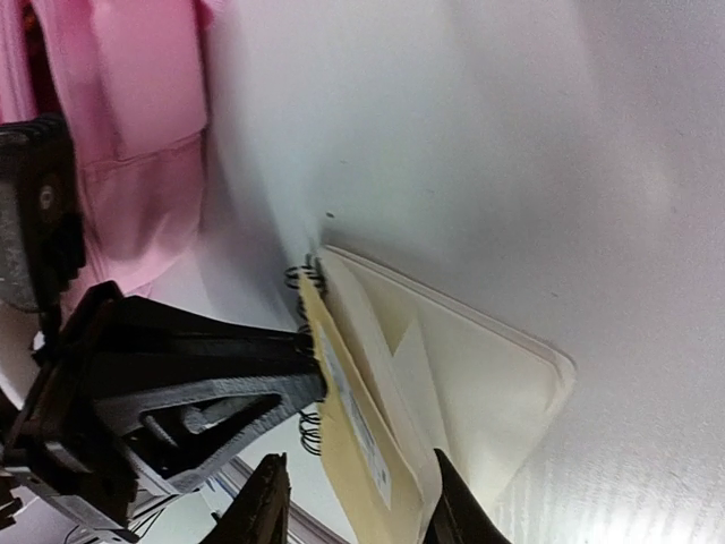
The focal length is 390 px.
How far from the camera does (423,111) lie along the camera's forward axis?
0.079 m

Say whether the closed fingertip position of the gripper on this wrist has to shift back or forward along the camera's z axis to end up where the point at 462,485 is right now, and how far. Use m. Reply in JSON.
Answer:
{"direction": "back", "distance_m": 0.020}

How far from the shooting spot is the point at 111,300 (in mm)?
150

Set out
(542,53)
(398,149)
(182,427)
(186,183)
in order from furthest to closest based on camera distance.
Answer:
(186,183), (182,427), (398,149), (542,53)

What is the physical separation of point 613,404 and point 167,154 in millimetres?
166

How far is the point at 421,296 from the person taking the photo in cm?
9.9

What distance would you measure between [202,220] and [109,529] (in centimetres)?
14.9

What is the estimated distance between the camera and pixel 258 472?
0.264 feet

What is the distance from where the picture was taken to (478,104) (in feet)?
0.229

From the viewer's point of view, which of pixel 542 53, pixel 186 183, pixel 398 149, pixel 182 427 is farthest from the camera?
pixel 186 183

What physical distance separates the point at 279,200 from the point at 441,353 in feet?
0.242

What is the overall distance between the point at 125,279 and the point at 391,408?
0.494 ft

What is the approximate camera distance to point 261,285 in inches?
6.42

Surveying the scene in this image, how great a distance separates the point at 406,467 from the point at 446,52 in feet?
0.299

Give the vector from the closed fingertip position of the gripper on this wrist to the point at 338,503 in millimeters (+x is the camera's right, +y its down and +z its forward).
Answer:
(-9, 84, 108)

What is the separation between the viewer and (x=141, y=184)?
0.137 meters

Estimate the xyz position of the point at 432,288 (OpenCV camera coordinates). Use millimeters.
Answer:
(19, 4, 96)

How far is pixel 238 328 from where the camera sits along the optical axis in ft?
0.443

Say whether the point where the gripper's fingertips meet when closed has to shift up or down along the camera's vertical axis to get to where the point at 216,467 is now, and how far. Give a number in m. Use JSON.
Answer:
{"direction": "down", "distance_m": 0.022}

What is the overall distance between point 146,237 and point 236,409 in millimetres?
90

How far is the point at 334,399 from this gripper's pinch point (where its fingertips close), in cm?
3.1

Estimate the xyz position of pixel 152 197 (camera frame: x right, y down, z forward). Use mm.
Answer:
(-85, -32, 147)

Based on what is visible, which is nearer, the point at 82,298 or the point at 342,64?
the point at 342,64

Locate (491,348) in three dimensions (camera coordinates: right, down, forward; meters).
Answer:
(0.033, 0.018, 0.089)

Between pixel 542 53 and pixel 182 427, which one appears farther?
pixel 182 427

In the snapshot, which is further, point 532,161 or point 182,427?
point 182,427

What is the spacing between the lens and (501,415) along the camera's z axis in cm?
9.3
